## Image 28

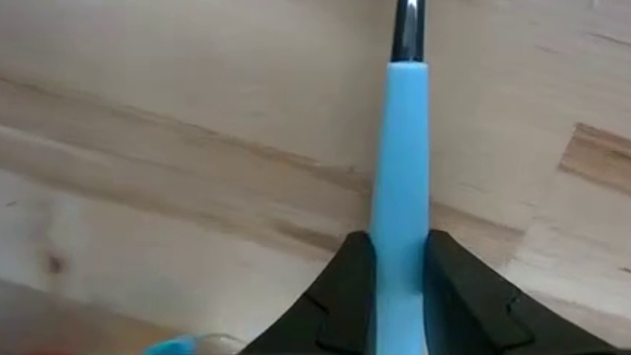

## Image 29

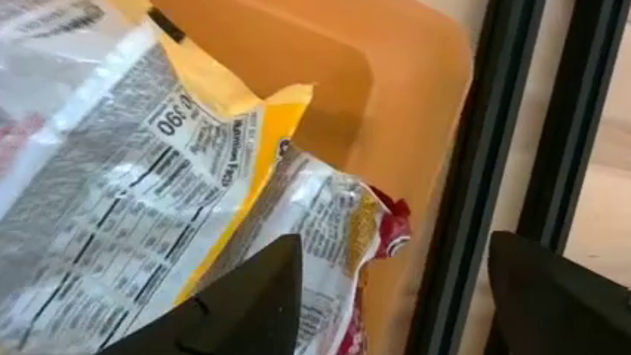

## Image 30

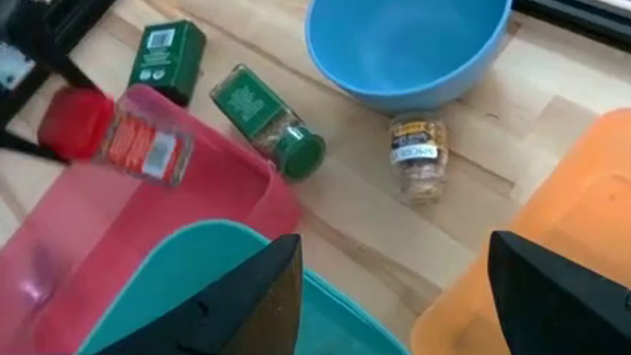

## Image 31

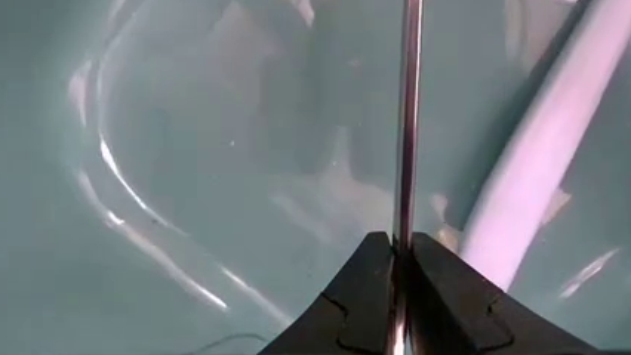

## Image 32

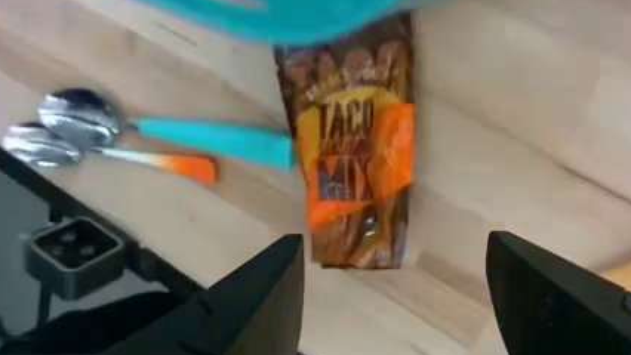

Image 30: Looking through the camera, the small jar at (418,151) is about 0.325 meters away.
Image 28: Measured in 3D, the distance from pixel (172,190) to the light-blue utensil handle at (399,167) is 0.059 meters.
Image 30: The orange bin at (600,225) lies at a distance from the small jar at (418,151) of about 0.127 meters.
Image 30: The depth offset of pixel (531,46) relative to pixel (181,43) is -0.119 meters.
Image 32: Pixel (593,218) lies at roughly 0.208 meters from the camera.
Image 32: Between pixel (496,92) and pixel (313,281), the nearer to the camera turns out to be pixel (496,92).
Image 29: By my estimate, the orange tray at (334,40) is 0.221 meters from the camera.
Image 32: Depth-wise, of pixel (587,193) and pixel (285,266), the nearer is pixel (285,266).
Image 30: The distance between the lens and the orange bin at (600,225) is 0.295 meters.
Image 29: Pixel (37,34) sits 0.158 meters from the camera.
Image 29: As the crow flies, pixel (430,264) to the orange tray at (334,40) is 0.127 meters.
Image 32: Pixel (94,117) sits 0.330 meters from the camera.
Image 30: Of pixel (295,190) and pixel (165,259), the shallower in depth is pixel (165,259).
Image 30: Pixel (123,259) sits 0.446 meters from the camera.
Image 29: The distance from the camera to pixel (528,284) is 0.084 meters.
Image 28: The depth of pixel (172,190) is 0.123 meters.
